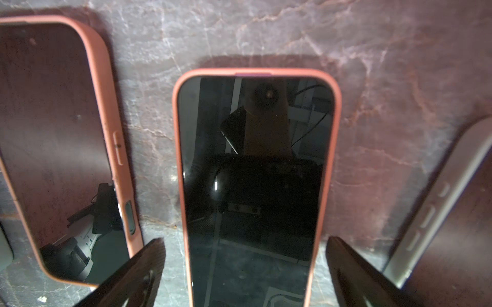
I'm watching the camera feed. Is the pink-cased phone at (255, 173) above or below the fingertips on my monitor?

above

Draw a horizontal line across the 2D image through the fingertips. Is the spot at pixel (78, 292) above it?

no

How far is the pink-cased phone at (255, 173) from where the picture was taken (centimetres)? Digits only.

9.0

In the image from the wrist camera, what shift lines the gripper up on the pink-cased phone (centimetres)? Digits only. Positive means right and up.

[0.6, 3.8]

